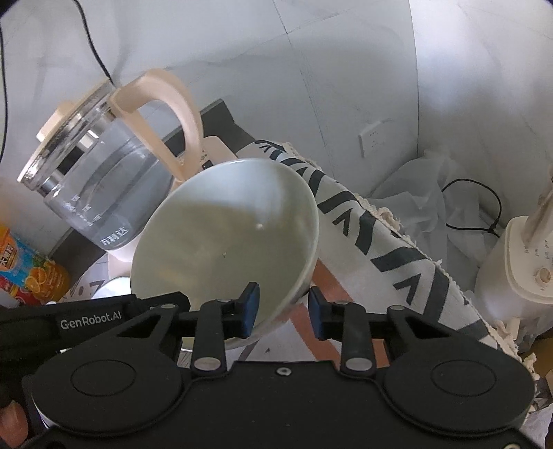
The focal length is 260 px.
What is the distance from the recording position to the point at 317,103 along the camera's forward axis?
527 mm

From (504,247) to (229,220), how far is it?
556mm

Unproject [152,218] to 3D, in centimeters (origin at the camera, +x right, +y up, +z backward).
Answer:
(-10.9, 0.8, -19.4)

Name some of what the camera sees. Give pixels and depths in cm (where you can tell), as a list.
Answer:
- snack packet (28, 266)
- hanging cloth (380, 242): 20.7 cm
- white appliance (515, 263)

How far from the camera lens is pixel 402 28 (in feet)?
1.563

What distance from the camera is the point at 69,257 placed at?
0.376 m

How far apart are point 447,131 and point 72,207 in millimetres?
925

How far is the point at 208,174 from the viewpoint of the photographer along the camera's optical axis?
0.671 feet

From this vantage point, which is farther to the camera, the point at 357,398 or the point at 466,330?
the point at 466,330

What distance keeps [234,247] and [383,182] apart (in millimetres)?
731

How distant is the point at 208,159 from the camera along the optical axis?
330 millimetres

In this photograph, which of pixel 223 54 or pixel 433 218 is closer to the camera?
pixel 223 54

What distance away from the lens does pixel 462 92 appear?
508mm

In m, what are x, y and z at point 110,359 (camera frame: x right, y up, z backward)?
(-0.045, -0.034, -0.049)

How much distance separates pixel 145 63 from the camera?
29.8cm

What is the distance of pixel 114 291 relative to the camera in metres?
0.261

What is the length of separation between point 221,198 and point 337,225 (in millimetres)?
108

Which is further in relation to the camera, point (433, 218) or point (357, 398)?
point (433, 218)
